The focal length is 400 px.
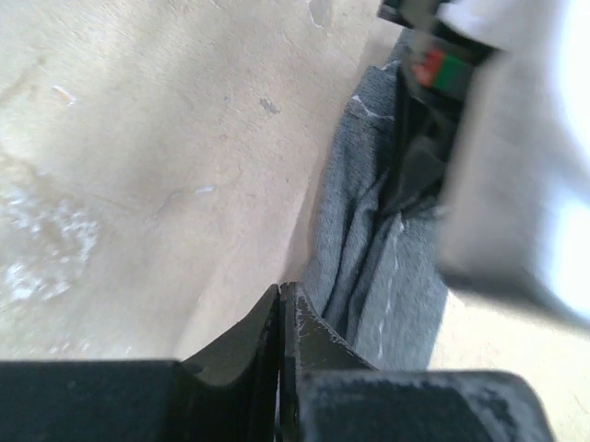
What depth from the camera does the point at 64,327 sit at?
17.9 centimetres

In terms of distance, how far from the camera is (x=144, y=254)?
0.614 feet

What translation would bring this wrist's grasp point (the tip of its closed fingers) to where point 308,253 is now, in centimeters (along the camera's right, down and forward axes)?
(1.0, -0.9, 6.1)

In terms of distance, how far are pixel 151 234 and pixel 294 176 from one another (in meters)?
0.07

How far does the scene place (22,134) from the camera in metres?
0.17

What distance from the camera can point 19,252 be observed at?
17.3cm

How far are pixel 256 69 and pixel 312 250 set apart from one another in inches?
3.78

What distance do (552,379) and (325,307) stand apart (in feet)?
0.58

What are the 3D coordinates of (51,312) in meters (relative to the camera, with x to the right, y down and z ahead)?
(-0.108, 0.041, 0.177)

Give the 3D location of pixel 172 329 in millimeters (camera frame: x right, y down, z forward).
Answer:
(-58, 52, 191)

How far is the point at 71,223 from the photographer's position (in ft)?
0.59

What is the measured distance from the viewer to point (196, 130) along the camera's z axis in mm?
193

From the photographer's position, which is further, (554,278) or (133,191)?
(133,191)

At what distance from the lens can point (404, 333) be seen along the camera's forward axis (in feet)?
0.68

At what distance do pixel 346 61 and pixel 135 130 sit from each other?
0.374ft

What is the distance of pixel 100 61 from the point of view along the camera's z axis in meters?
0.18

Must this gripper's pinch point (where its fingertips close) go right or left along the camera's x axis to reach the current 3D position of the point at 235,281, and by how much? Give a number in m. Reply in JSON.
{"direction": "left", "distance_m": 0.027}

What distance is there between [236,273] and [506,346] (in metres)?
0.18

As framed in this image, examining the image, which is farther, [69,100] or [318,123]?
[318,123]

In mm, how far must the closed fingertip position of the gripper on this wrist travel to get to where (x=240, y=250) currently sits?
58

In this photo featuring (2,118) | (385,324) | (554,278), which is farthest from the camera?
(385,324)

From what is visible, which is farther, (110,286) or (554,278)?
(110,286)

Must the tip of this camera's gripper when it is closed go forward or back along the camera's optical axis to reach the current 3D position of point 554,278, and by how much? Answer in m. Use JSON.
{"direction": "back", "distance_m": 0.103}

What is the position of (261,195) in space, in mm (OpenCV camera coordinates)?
(-17, -13, 202)

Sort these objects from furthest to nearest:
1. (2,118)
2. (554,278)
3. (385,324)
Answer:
1. (385,324)
2. (2,118)
3. (554,278)

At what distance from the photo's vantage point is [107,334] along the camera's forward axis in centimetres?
18.3

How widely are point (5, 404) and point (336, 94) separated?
202mm
